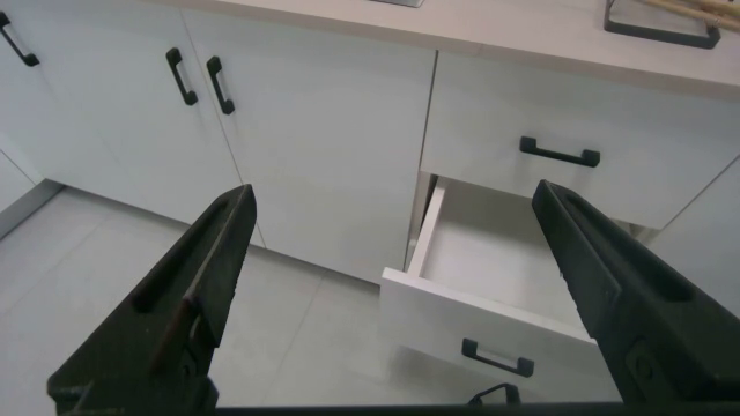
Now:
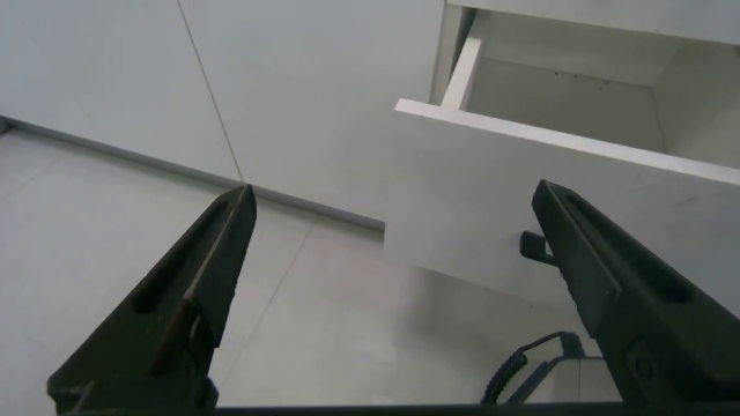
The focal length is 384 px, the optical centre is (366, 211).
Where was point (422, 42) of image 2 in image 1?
[405, 188]
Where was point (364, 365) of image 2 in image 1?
[363, 400]
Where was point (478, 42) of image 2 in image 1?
[443, 192]
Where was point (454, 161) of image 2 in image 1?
[419, 305]
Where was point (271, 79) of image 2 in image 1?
[294, 192]
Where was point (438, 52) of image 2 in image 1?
[416, 194]
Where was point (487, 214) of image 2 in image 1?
[441, 330]
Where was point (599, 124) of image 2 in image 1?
[537, 230]
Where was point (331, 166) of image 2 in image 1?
[337, 247]
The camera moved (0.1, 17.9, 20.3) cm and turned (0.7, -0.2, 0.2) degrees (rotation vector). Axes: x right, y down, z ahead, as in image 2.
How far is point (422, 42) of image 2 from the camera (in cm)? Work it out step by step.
In image 1: (405, 188)
Lens distortion: small
Without the rotation = (405, 188) rotated by (-0.7, 0.2, -0.2) degrees = (406, 193)
Disparity in y = 193 − 42 = 151 px
Pixels from centre = 193 − 211 = -18 px
Depth = (focal length × move down − pixels from centre × move ahead) / disparity = (384 × 17.9 − (-18) × 20.3) / 151 = (6873.6 − (-365.4)) / 151 = 7239 / 151 = 47.9 cm
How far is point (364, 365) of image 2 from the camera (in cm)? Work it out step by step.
In image 1: (363, 400)
Lens distortion: small
Without the rotation = (363, 400) rotated by (-0.7, 0.2, -0.2) degrees = (365, 406)
Disparity in y = 406 − 365 = 41 px
Pixels from centre = 406 − 211 = 195 px
Depth = (focal length × move down − pixels from centre × move ahead) / disparity = (384 × 17.9 − 195 × 20.3) / 41 = (6873.6 − 3958.5) / 41 = 2915.1 / 41 = 71.1 cm
